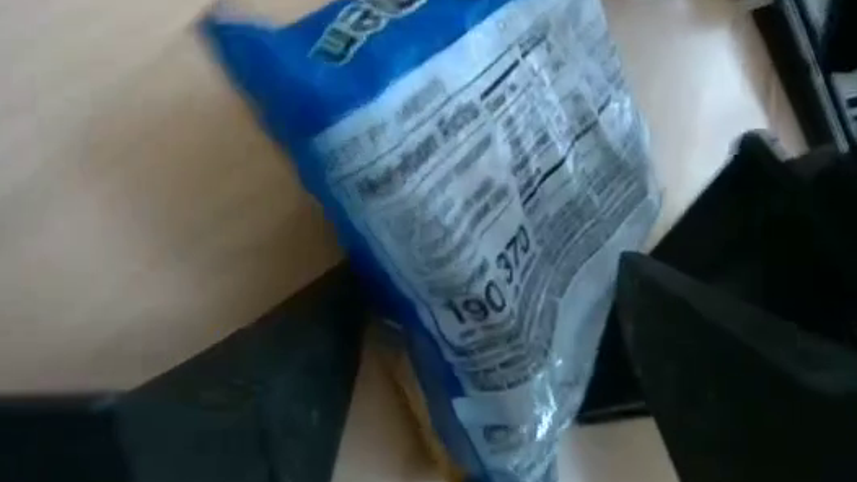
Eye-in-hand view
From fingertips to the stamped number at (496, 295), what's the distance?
approx. 0.6in
